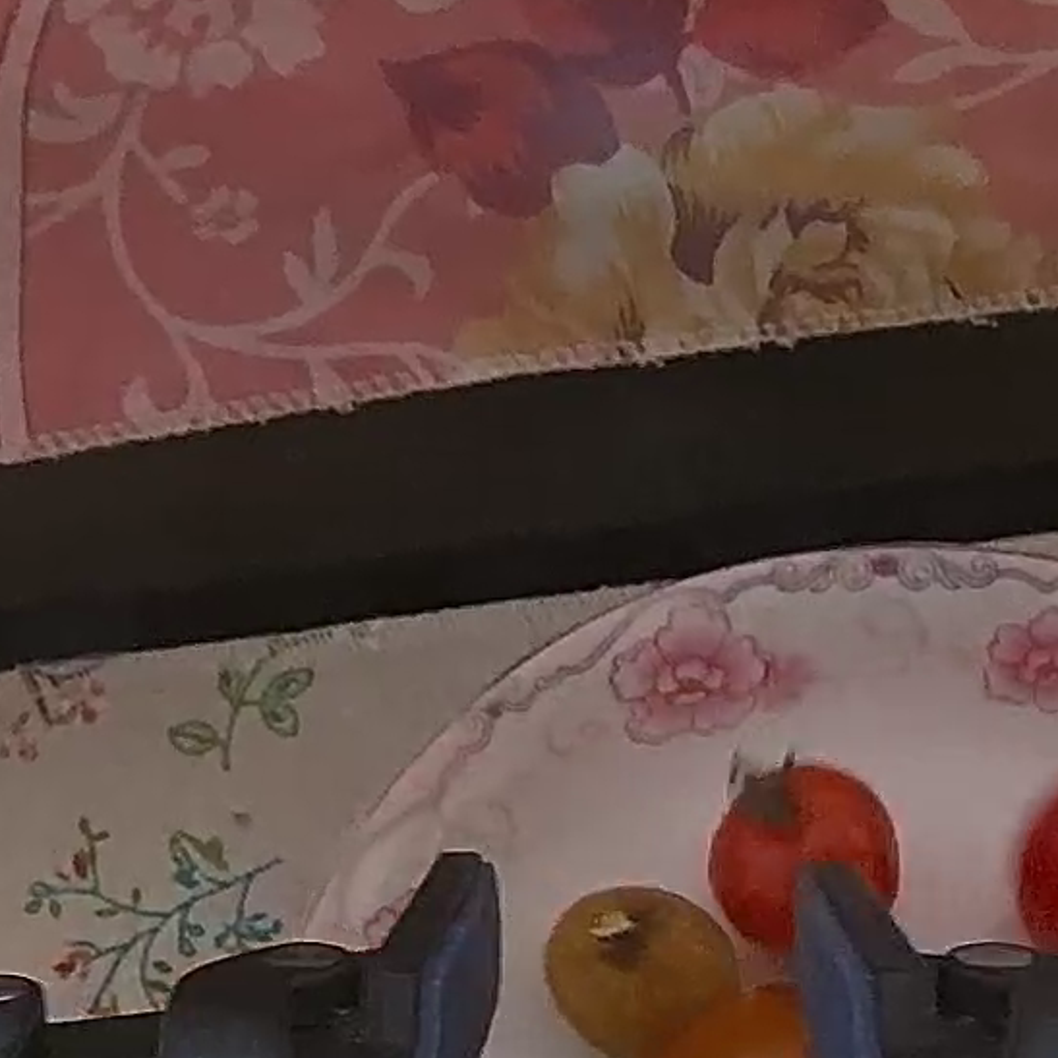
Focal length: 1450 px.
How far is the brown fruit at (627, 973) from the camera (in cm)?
20.6
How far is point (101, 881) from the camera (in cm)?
23.3
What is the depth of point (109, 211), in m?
0.219
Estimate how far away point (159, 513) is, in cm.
25.0
